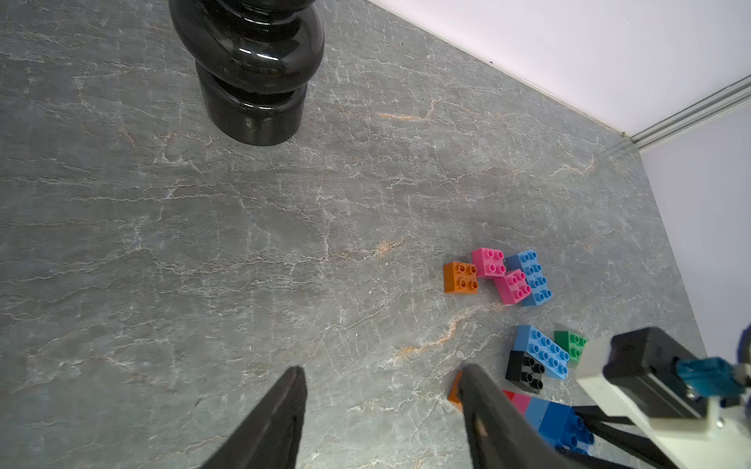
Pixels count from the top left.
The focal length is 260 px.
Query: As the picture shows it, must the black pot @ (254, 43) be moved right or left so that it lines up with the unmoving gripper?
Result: right
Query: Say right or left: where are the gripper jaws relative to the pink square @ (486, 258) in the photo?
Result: left
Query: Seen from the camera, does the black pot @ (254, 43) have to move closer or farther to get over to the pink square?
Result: farther
